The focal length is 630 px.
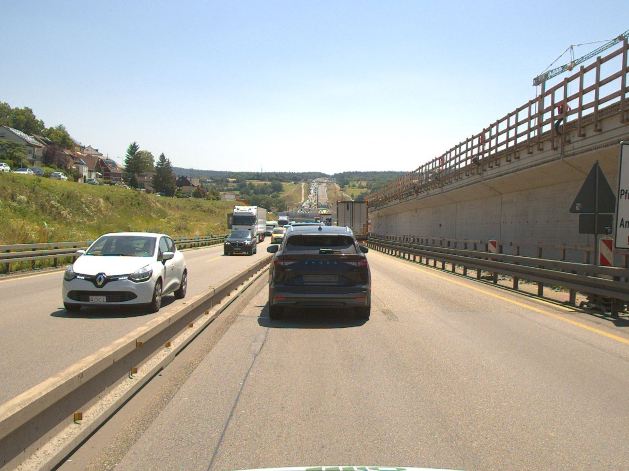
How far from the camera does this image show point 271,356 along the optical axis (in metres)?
7.80

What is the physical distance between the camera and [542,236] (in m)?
25.9

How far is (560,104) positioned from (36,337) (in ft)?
60.1

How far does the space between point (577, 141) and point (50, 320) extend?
16.6 m

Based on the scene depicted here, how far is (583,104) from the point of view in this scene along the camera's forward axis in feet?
64.3

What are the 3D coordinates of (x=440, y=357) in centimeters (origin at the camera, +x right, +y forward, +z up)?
(155, 782, -144)

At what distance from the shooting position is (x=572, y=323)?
10919 millimetres

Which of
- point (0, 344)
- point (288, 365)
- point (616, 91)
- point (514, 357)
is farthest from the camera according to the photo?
point (616, 91)

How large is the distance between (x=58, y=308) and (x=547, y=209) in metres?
19.6

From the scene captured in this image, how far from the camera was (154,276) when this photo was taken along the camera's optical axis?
12.4 meters

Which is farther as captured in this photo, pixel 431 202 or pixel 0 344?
pixel 431 202

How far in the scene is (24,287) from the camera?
17.0 m

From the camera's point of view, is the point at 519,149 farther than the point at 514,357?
Yes

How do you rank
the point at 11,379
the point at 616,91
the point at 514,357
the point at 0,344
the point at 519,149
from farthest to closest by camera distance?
the point at 519,149
the point at 616,91
the point at 0,344
the point at 514,357
the point at 11,379

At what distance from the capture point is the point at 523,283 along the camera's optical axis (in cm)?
1962

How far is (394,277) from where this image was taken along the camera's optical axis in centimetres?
2169

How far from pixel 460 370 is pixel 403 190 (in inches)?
2062

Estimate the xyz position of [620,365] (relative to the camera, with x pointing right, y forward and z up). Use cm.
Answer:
(358, 741, -145)

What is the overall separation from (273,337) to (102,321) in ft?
10.9

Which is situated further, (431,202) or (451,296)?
(431,202)

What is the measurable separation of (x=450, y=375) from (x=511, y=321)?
15.2ft

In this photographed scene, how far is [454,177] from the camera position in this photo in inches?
1453

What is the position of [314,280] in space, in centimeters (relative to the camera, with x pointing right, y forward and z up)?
(1, 1042, -71)
